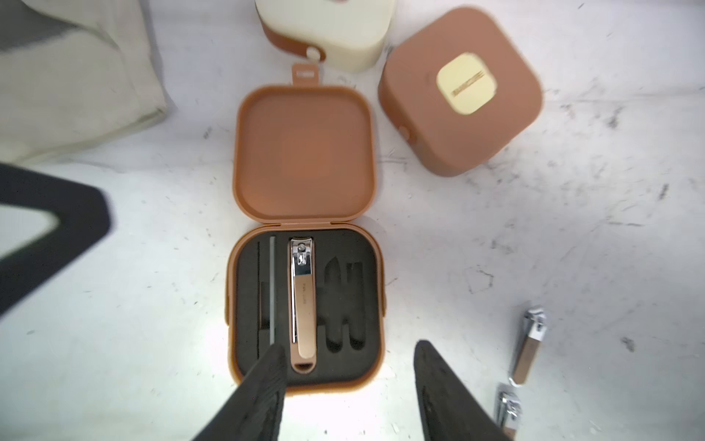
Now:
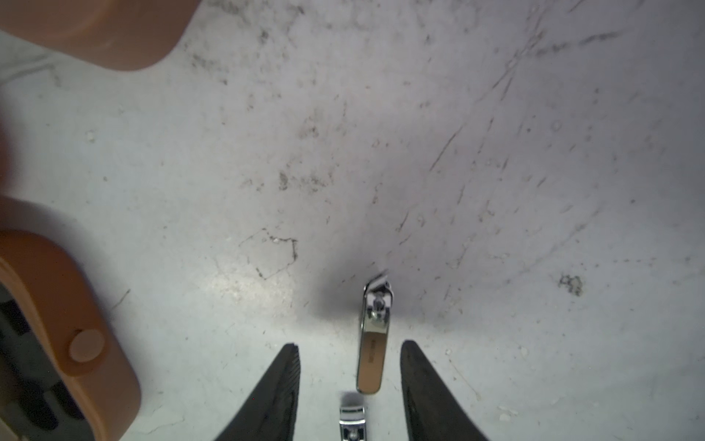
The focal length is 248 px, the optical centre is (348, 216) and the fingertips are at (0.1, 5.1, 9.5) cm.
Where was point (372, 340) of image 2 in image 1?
[531, 344]
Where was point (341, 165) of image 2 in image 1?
[521, 244]
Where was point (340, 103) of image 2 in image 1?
[526, 217]
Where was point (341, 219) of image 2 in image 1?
[517, 271]
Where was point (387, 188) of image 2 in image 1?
[541, 263]
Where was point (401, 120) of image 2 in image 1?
[551, 233]
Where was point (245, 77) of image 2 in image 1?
[488, 194]
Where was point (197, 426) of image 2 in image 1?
[402, 384]
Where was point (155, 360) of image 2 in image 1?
[394, 327]
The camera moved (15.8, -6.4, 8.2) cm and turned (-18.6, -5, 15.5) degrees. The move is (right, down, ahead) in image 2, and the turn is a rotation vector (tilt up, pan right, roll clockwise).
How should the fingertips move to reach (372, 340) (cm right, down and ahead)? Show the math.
In image 1: (531, 344)
Lens distortion: small
Corrected for the turn = (531, 344) rotated by (18.6, 5, -15.5) degrees = (568, 206)
Shift in x = 568 - 372 = 196 px
Pixels from centre = 568 - 348 = 220 px
Depth = (focal length * move right - pixels from centre * move ahead) / shift = (248 * 15.8 - 220 * 8.2) / 196 = (3918.4 - 1804) / 196 = 2114.4 / 196 = 10.8 cm
Right of the camera ≈ 1.1 cm
Down from the camera ≈ 5.1 cm
From the fingertips = (right, down, depth) - fingertips = (1.1, 5.1, 10.8) - (0.1, 5.1, 9.5) = (1.0, 0.0, 1.3) cm
Would closing now pinch that exact spot? maybe
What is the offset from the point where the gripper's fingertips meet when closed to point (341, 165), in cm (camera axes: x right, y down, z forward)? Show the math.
In image 1: (521, 244)
Lens distortion: small
Corrected for the turn = (521, 244) rotated by (18.6, 5, -15.5) degrees = (555, 105)
Shift in x = 555 - 341 = 214 px
Pixels from centre = 555 - 348 = 207 px
Depth = (focal length * move right - pixels from centre * move ahead) / shift = (248 * 15.8 - 207 * 8.2) / 214 = (3918.4 - 1697.4) / 214 = 2221 / 214 = 10.4 cm
Right of the camera = (x - centre x) * depth / focal length = (341 - 348) * 10.4 / 248 = -0.3 cm
Down from the camera = (y - centre y) * depth / focal length = (165 - 216) * 10.4 / 248 = -2.1 cm
From the fingertips = (right, down, depth) - fingertips = (-0.3, -2.1, 10.4) - (0.1, 5.1, 9.5) = (-0.4, -7.2, 0.9) cm
Would closing now pinch that exact spot? no
